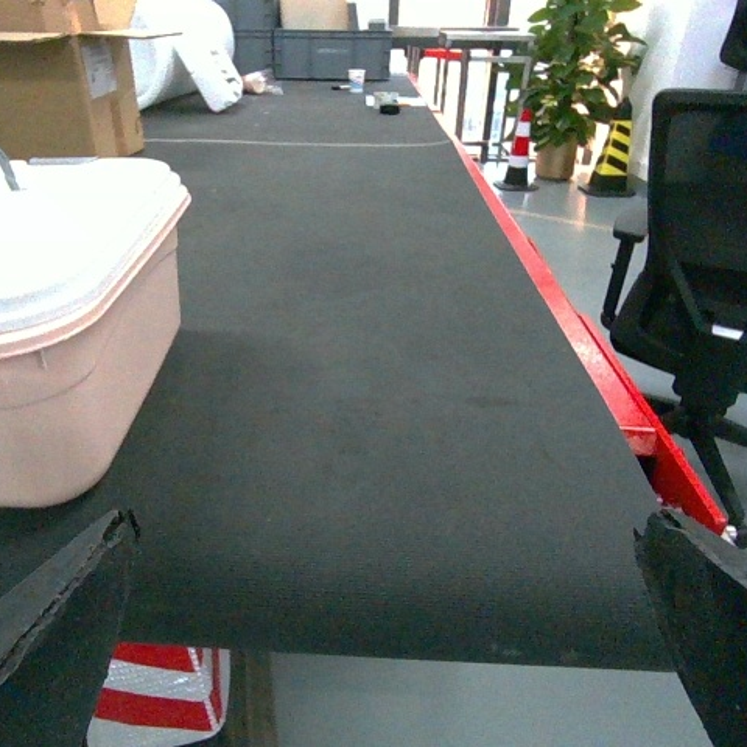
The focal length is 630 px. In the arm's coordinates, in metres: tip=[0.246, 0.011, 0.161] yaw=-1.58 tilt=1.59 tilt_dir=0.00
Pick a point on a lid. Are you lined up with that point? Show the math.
Lid: at (117, 213)
Where the gripper would land if lowered straight down: below the picture
Offset right in the picture: about -0.163 m
Offset up in the picture: about 0.373 m
Picture right, in the arm's axes = (cos(yaw), sin(yaw)) = (cos(-1.58), sin(-1.58)) = (-0.009, -1.000)
Picture up, in the arm's axes = (-sin(yaw), cos(yaw)) = (1.000, -0.009)
Move = offset right * picture right + offset up * picture up = -0.163 * (-0.009, -1.000) + 0.373 * (1.000, -0.009) = (0.374, 0.160) m
Target = tip + move = (0.246, 0.011) + (0.374, 0.160) = (0.620, 0.171) m
Distance to move = sqrt(0.374^2 + 0.160^2) = 0.407 m
Lined up (within 0.02 m)? 0.407 >= 0.02, so no
